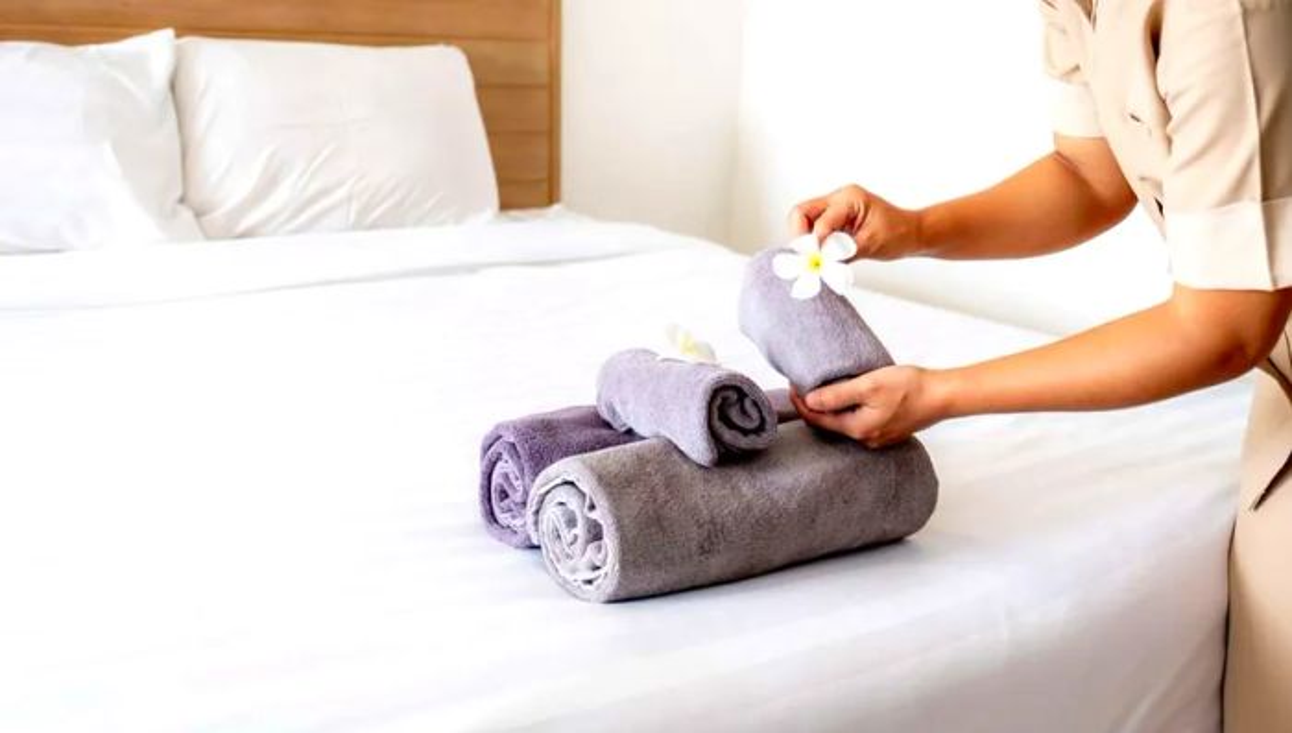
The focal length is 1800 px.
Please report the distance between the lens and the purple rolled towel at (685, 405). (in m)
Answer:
It's 1.58 m away.
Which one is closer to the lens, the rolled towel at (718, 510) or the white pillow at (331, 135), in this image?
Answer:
That's the rolled towel.
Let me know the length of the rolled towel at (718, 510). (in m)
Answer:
Approximately 0.36 m.
